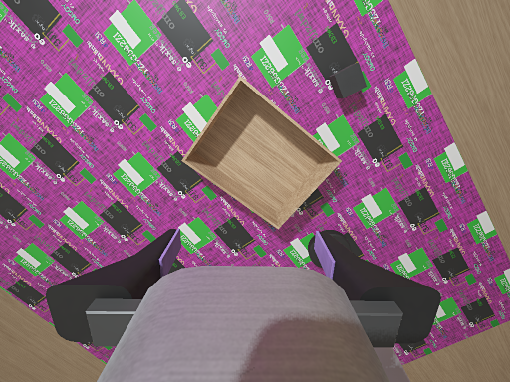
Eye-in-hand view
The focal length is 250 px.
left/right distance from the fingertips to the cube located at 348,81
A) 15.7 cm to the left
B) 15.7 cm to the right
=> B)
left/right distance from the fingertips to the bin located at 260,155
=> 2.0 cm to the right
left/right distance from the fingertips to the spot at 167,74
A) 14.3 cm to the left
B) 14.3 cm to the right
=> A)
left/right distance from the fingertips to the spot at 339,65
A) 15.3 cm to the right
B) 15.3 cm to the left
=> A)
